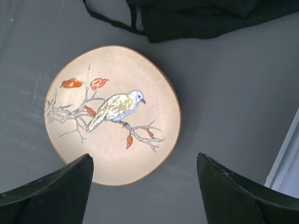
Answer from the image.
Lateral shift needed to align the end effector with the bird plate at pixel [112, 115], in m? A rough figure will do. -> left: 0.05 m
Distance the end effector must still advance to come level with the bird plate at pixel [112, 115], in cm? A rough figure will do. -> 14 cm
